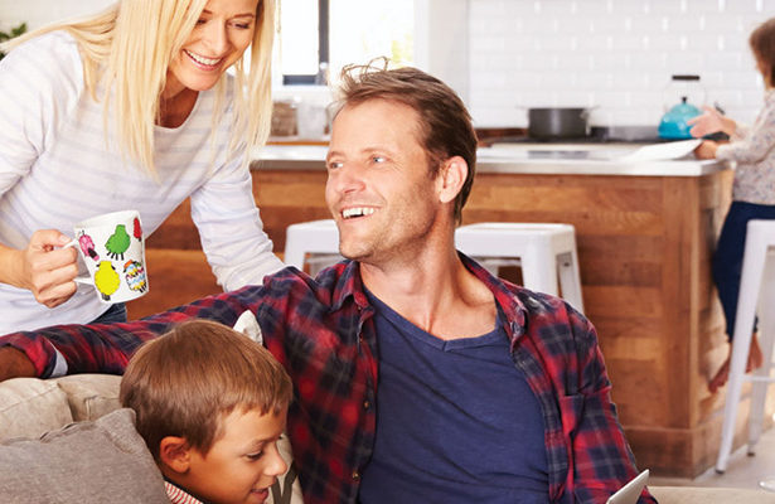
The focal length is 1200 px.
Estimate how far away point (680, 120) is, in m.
6.172
